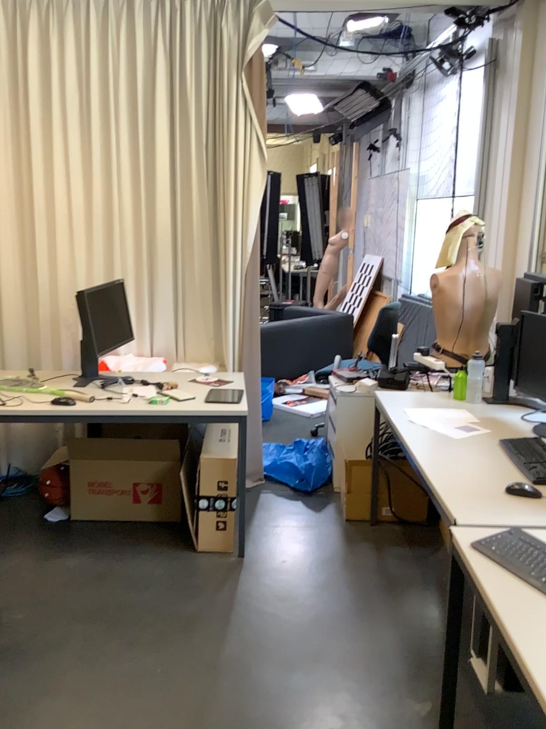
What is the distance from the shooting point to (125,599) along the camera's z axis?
3014mm

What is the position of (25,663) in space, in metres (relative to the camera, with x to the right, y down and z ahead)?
(-0.89, 1.07, 2.58)

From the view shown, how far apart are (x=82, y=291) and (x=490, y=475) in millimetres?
2364

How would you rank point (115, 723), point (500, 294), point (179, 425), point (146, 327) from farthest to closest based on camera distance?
point (146, 327) > point (500, 294) > point (179, 425) > point (115, 723)

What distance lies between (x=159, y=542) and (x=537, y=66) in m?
3.13

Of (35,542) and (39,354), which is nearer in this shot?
(35,542)

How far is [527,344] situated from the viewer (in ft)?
10.6

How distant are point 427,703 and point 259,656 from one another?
614mm

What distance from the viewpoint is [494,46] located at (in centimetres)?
414

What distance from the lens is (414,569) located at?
3.32 m

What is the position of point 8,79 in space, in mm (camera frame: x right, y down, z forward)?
(-1447, -1557, 3837)

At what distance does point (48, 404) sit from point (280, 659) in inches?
60.2

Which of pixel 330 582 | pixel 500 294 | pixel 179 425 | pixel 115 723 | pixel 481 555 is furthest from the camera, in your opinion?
pixel 500 294

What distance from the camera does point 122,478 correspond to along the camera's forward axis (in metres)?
3.76

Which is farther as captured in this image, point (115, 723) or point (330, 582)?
point (330, 582)

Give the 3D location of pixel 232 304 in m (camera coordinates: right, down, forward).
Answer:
(-0.24, -0.36, 4.30)

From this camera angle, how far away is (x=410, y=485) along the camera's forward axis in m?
3.83

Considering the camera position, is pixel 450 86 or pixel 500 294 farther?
pixel 450 86

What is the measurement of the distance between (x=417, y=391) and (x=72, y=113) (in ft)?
8.01

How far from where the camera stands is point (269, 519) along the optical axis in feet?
12.6

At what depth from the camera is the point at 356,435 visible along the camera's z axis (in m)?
4.17

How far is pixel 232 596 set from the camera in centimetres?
307

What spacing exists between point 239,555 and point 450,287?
1732 mm
